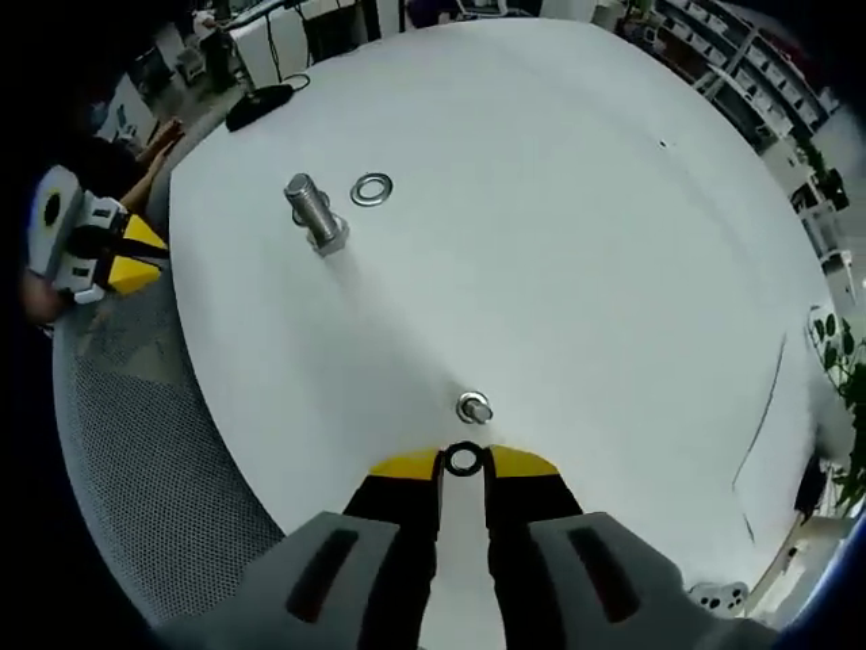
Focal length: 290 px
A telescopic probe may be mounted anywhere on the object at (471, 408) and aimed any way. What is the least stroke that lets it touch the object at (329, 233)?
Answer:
138 mm
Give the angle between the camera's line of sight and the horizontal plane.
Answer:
76°
